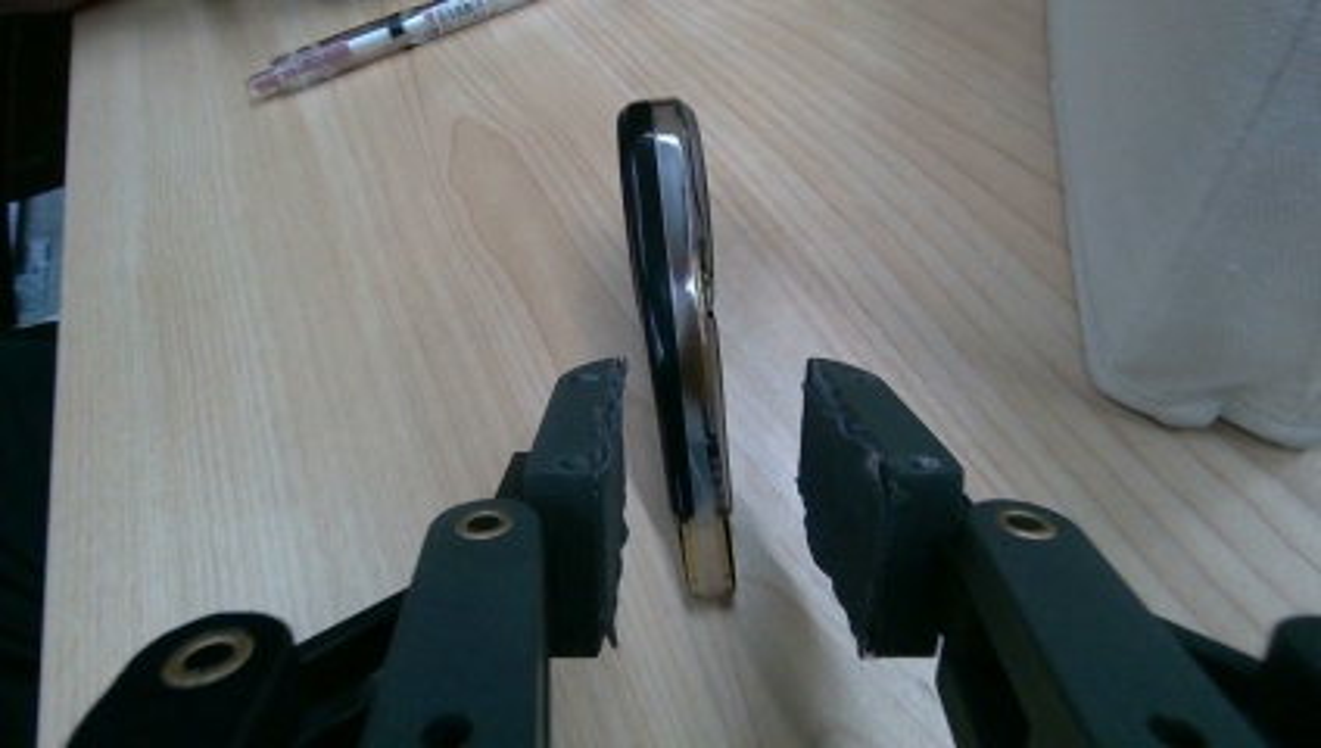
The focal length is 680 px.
Give me the range from the camera to the glossy black correction tape.
(A) 0.469 m
(B) 0.103 m
(C) 0.170 m
(D) 0.283 m
(B) 0.103 m
the glossy black correction tape how wide
0.010 m
Guess the length of the glossy black correction tape.
(A) 0.084 m
(B) 0.029 m
(C) 0.050 m
(A) 0.084 m
